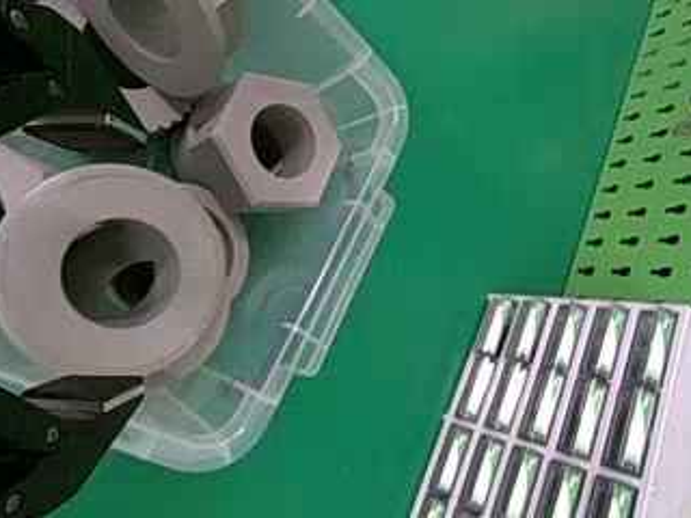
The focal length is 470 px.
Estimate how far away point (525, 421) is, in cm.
47.3
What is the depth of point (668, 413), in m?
0.40
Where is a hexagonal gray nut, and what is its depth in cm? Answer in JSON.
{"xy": [258, 178], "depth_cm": 30.1}
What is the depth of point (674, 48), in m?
0.79
